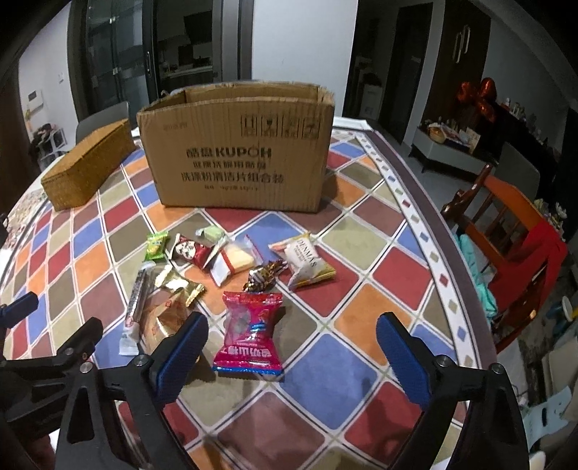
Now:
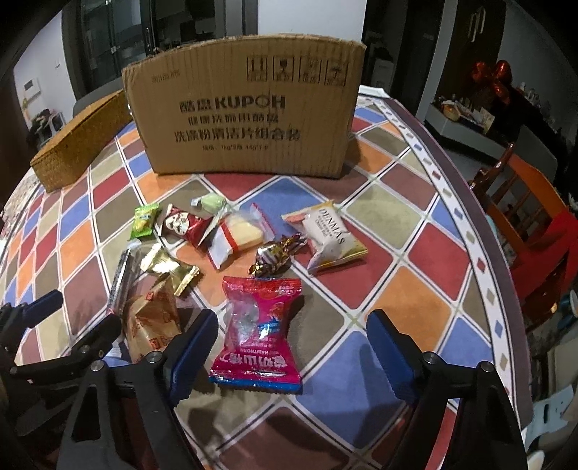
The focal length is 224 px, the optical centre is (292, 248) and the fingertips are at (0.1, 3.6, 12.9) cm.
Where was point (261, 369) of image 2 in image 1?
[252, 359]
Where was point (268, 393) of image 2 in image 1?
[258, 380]
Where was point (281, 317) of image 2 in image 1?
[267, 320]
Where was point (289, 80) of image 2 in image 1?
[274, 135]
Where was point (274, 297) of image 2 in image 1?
[261, 306]
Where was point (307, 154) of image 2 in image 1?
[289, 194]
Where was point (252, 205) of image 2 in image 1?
[245, 236]
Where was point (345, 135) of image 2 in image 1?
[321, 177]
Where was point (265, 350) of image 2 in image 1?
[255, 343]
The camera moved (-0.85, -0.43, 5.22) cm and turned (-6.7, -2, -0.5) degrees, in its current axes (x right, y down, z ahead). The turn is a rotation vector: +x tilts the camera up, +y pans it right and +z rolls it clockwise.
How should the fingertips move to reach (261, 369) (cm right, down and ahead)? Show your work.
Same point in image 1: (252, 359)
Lens distortion: significant, but it mostly cancels in the depth
Without the rotation = (252, 359) rotated by (6.7, 2, 0.5) degrees = (261, 327)
Disparity in y = 327 - 369 = -42 px
Pixels from centre = 327 - 248 = 79 px
Depth = (focal length × move down - pixels from centre × move ahead) / disparity = (224 × (-0.43) - 79 × 5.22) / (-42) = (-96.32 - 412.38) / (-42) = -508.7 / (-42) = 12.1 cm
Right of the camera ≈ -1.9 cm
Down from the camera ≈ 7.3 cm
Offset = (right, down, depth) - fingertips = (-1.9, 7.3, 12.1) - (0.1, 3.6, 12.9) = (-2.0, 3.7, -0.8) cm
Would closing now pinch that exact spot? no
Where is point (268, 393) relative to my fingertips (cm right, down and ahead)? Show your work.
Same point in image 1: (258, 380)
Lens distortion: significant, but it mostly cancels in the depth
Without the rotation = (258, 380) rotated by (6.7, 2, 0.5) degrees = (267, 346)
Disparity in y = 346 - 393 = -47 px
Pixels from centre = 346 - 248 = 98 px
Depth = (focal length × move down - pixels from centre × move ahead) / disparity = (224 × (-0.43) - 98 × 5.22) / (-47) = (-96.32 - 511.56) / (-47) = -607.88 / (-47) = 12.9 cm
Right of the camera ≈ -1.6 cm
Down from the camera ≈ 9.9 cm
Offset = (right, down, depth) - fingertips = (-1.6, 9.9, 12.9) - (0.1, 3.6, 12.9) = (-1.7, 6.3, 0.0) cm
Would closing now pinch that exact spot? no
